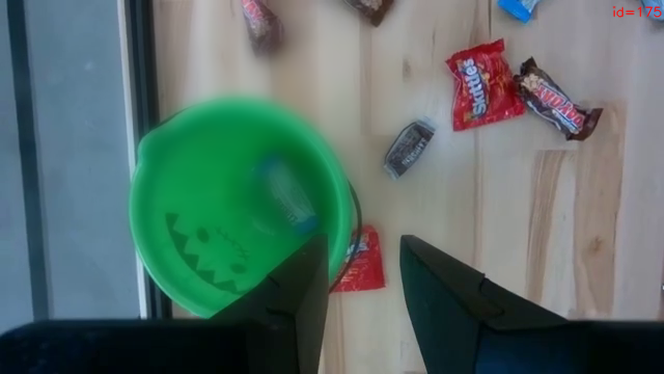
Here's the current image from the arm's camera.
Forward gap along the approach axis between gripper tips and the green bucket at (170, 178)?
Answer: ~17 centimeters
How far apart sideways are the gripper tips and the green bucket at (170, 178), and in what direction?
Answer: left: 15 centimeters
